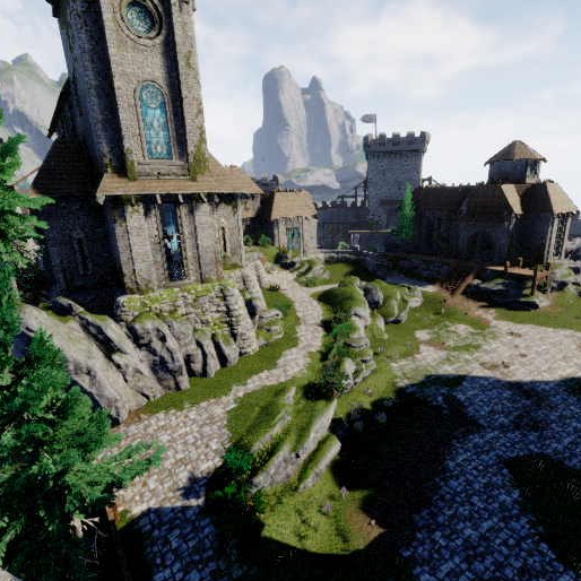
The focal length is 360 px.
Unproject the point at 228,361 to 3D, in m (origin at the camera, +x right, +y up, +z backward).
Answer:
(-3.85, -4.57, -23.26)

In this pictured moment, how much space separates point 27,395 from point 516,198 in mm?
46627

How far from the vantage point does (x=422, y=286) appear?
136ft

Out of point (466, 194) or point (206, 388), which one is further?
point (466, 194)

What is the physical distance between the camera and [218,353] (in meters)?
23.4

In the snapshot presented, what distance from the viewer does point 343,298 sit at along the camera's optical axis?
108ft

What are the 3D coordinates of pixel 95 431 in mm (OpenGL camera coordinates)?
(-5849, -4285, -11183)

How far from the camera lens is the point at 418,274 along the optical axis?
45021mm

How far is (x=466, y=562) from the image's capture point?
12.3 meters

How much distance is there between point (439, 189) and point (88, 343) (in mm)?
47665

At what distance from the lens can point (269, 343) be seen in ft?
86.5

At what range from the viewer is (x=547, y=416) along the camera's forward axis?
20080 millimetres

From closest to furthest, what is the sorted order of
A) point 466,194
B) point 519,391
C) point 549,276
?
point 519,391 < point 549,276 < point 466,194

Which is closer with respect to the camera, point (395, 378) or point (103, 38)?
point (103, 38)

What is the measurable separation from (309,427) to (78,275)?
54.6ft

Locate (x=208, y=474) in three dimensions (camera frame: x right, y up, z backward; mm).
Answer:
(-3420, -7812, -15250)

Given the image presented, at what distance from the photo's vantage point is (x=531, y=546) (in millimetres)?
12749

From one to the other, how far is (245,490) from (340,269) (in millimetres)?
39306

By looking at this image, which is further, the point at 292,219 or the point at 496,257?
the point at 292,219

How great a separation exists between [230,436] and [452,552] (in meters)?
10.2

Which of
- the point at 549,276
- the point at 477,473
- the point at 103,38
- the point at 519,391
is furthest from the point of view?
the point at 549,276

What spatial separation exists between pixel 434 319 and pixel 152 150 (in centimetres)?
2865

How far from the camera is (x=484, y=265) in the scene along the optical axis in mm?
41288
